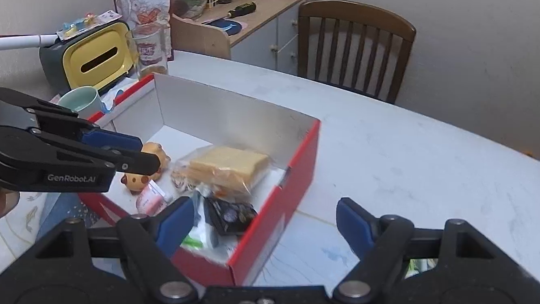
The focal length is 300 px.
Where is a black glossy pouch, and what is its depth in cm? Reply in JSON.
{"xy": [232, 214], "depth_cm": 32.1}
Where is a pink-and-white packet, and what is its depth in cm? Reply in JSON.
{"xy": [151, 200], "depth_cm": 35.8}
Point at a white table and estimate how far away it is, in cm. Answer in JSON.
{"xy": [415, 147], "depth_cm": 47.4}
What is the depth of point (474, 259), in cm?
5.9
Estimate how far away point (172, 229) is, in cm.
10.7
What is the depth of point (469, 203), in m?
0.375
